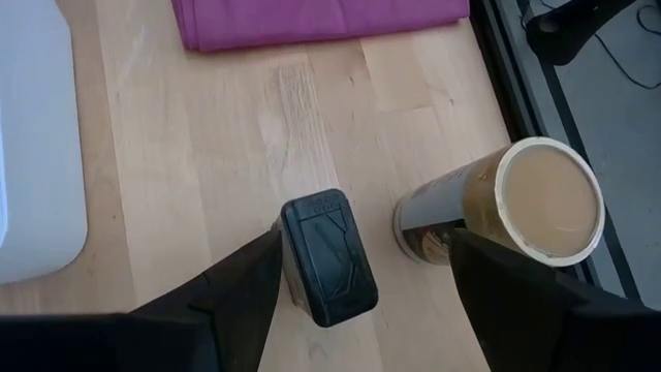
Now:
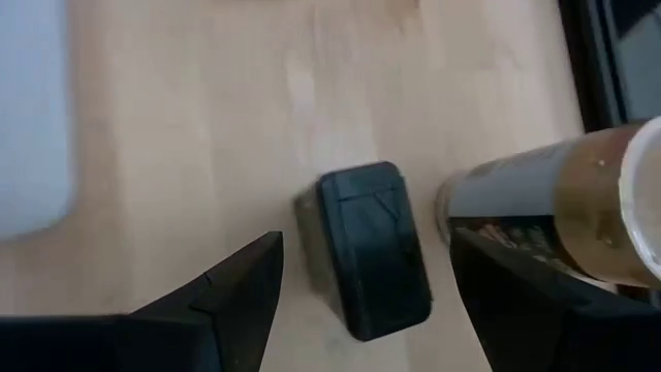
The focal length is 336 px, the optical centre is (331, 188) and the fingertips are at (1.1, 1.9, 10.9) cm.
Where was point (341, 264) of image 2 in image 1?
[305, 270]
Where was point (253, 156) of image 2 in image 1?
[235, 193]
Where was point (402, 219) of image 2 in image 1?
[348, 231]
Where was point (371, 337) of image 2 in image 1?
[330, 323]
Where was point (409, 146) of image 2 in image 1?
[368, 175]
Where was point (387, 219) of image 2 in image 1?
[337, 232]
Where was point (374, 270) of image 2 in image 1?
[330, 271]
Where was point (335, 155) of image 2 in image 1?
[304, 186]
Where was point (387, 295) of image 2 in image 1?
[341, 290]
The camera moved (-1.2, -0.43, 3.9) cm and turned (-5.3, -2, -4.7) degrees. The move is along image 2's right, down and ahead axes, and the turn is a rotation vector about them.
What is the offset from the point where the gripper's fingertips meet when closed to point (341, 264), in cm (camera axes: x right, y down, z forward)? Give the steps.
Match in image 1: (305, 270)
Lens distortion: small
Without the rotation = (305, 270) rotated by (5.3, 2, 4.7) degrees = (312, 236)
Disparity in x = 312 - 341 = -29 px
Pixels from centre = 312 - 331 = -19 px
Depth = (focal length * move right - pixels from centre * move ahead) / disparity = (336 * (-1.2) - (-19) * 3.9) / (-29) = (-403.2 - (-74.1)) / (-29) = -329.1 / (-29) = 11.3 cm
Right of the camera = (x - centre x) * depth / focal length = (341 - 331) * 11.3 / 336 = 0.3 cm
Down from the camera = (y - centre y) * depth / focal length = (264 - 188) * 11.3 / 336 = 2.6 cm
Offset = (right, down, depth) - fingertips = (0.3, 2.6, 11.3) - (1.1, 1.9, 10.9) = (-0.8, 0.7, 0.4) cm
Between the fingers? yes
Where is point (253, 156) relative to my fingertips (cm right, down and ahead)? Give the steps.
Match in image 1: (235, 193)
Lens distortion: small
Without the rotation = (235, 193) rotated by (5.3, 2, 4.7) degrees = (248, 155)
Disparity in x = 248 - 253 = -5 px, too small to triangulate
Depth by eye: about 18.6 cm
Right of the camera = (x - centre x) * depth / focal length = (253 - 331) * 18.6 / 336 = -4.3 cm
Down from the camera = (y - centre y) * depth / focal length = (156 - 188) * 18.6 / 336 = -1.8 cm
Offset = (right, down, depth) - fingertips = (-4.3, -1.8, 18.6) - (1.1, 1.9, 10.9) = (-5.4, -3.7, 7.7) cm
Between the fingers? no
